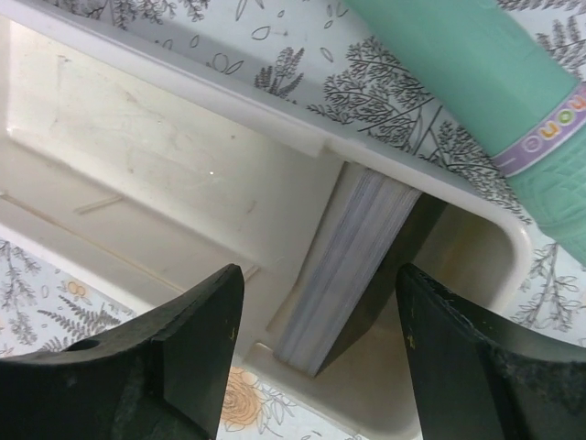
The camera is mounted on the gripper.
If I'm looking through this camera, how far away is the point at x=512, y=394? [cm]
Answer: 5.6 cm
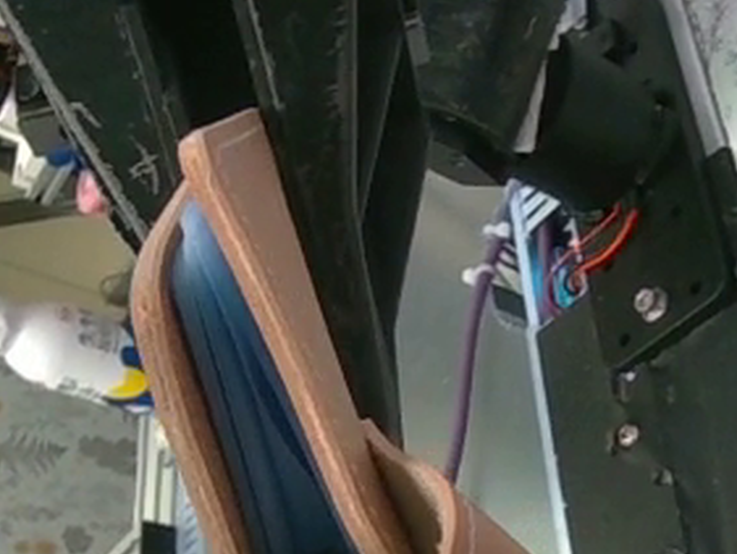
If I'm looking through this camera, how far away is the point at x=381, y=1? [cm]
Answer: 20.5 cm
